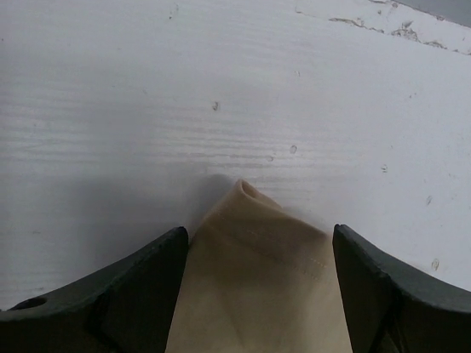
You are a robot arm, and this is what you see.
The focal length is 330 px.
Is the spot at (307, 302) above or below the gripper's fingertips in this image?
The spot at (307, 302) appears below the gripper's fingertips in the image.
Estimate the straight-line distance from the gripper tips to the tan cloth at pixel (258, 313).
I estimate 4.7 cm.
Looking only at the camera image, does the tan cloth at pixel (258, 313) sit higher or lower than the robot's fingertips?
The tan cloth at pixel (258, 313) is lower in the camera image.
